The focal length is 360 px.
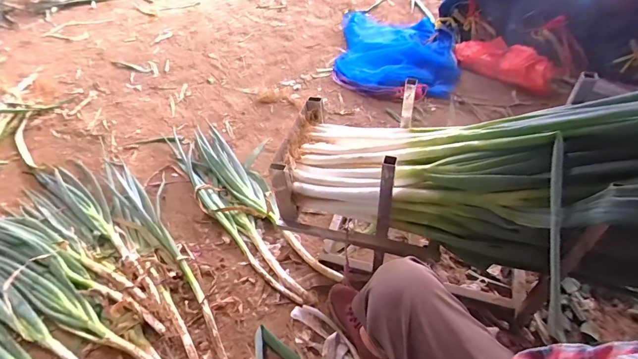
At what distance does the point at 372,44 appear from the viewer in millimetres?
1595

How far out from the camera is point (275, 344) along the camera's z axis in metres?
0.848

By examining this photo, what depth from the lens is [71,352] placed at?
0.870 m

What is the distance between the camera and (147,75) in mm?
1752

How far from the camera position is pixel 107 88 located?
1.701 m

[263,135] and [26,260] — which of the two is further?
[263,135]

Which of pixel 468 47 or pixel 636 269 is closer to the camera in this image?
pixel 636 269

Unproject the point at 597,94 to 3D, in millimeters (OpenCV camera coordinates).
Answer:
(734, -223, 956)

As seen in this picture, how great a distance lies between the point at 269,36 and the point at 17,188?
1.252m

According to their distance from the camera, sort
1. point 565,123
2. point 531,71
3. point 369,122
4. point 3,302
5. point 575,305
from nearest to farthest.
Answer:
point 565,123 → point 575,305 → point 3,302 → point 531,71 → point 369,122

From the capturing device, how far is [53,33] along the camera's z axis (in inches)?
83.62

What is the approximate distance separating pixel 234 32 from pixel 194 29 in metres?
0.258

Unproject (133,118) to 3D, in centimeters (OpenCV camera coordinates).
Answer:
(-77.3, -25.5, 151.2)

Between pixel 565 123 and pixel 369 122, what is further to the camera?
pixel 369 122

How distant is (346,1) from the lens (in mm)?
1898

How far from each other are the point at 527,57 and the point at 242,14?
1.488 meters

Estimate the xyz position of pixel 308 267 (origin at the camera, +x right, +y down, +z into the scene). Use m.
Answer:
(-0.028, 0.242, 0.999)

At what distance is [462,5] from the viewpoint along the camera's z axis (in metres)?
1.383

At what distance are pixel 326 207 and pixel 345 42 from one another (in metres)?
1.084

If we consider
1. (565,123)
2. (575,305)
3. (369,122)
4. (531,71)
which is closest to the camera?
(565,123)

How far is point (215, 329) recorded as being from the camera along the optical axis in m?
0.891

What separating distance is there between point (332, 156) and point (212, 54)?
3.956 ft

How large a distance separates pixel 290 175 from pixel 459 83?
2.618 feet
